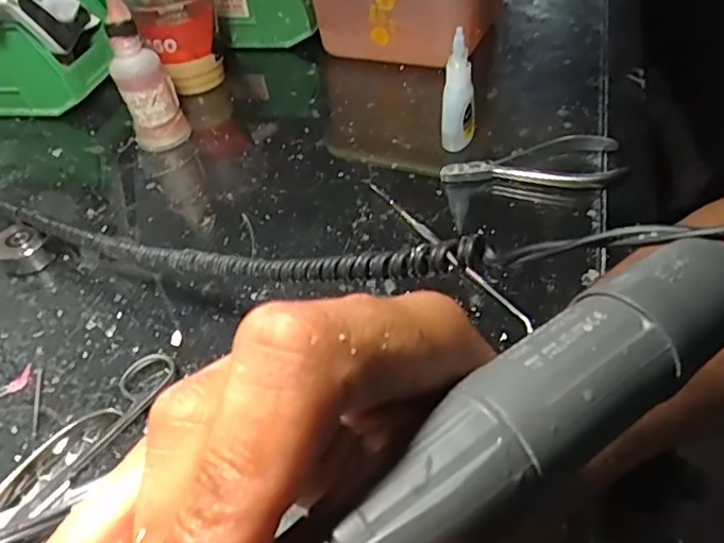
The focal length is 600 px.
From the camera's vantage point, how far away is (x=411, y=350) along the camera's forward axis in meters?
0.112

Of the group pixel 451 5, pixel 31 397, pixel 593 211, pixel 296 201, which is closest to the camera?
pixel 31 397

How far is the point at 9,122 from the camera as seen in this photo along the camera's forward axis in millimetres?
578

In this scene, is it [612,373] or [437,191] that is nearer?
[612,373]

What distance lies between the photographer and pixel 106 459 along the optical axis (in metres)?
0.299

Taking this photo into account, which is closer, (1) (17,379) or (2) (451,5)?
(1) (17,379)

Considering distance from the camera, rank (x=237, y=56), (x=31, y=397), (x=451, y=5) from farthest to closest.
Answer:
(x=237, y=56) → (x=451, y=5) → (x=31, y=397)

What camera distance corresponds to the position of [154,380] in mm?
330

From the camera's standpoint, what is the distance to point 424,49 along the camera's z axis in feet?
1.752

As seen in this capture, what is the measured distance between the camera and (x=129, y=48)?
0.453m

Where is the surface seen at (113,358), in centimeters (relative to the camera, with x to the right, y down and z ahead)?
(-14.1, 4.9, 34.7)

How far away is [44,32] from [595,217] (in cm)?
44.9

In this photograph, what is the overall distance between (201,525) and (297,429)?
0.019m

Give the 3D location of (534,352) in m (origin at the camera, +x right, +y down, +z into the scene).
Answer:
(0.035, 0.016, 0.120)

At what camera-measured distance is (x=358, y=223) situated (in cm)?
40.7

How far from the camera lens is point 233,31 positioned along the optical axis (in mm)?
628

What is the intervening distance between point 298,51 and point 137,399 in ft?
1.398

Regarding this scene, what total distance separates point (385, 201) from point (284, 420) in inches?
13.11

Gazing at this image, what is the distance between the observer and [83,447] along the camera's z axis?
0.303 meters

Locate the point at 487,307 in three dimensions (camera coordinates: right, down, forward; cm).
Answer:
(7.1, 2.0, 34.0)

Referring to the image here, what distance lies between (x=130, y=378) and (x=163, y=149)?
233mm

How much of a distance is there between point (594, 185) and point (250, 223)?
0.235 metres
